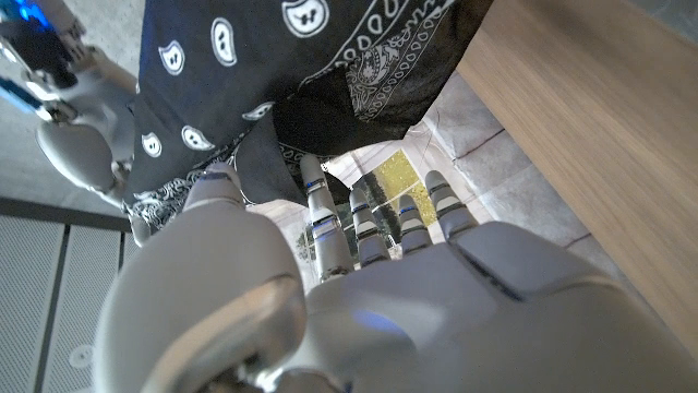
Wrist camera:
How long would a straight line from the spot at pixel (558, 168) to the spot at pixel (618, 231) be?
A: 15.3 centimeters
B: 8.6 centimeters
-> B
Any idea how far the spot at pixel (629, 241) is from the spot at pixel (498, 202)?
A: 6.7 centimeters
B: 14.2 centimeters
-> B
How far does the spot at pixel (498, 202) lie from the point of view of this shot?
A: 25.0 centimeters
B: 37.9 centimeters
-> B
What's the camera's distance to the spot at pixel (618, 231)?
A: 40.1 centimeters
B: 26.3 centimeters
-> B
camera to the spot at pixel (399, 194) distance pls
A: 77.6 centimeters
B: 46.3 centimeters
-> B
Between the spot at pixel (416, 195) and the spot at pixel (629, 241), what's closest to the camera?
A: the spot at pixel (629, 241)
B: the spot at pixel (416, 195)
-> A
From the spot at pixel (399, 194), how far is the spot at pixel (121, 248)?
A: 140.7 centimeters
B: 29.3 centimeters
C: 49.5 centimeters
D: 83.4 centimeters
-> A
Tell me how far into the scene the spot at pixel (121, 248) sits, measured from the camera.
A: 23.5 centimeters
B: 69.0 centimeters
C: 40.3 centimeters
D: 118.2 centimeters
-> D
